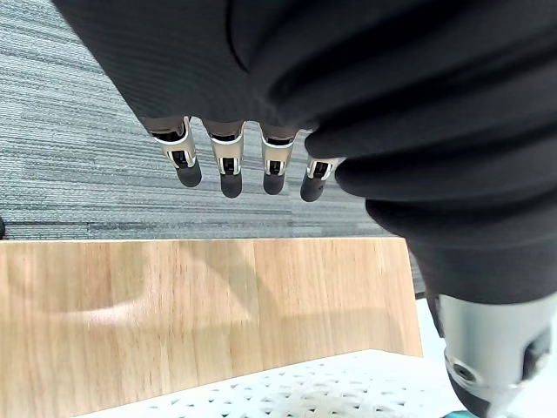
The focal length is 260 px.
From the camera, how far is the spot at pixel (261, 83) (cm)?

5.5 centimetres

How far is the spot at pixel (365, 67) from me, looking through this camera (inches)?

1.7 inches

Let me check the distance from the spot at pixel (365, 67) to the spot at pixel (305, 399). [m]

0.120 metres

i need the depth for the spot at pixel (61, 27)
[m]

0.543 metres

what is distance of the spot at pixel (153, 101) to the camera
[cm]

6.9 centimetres

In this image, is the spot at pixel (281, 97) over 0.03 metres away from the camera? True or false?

True

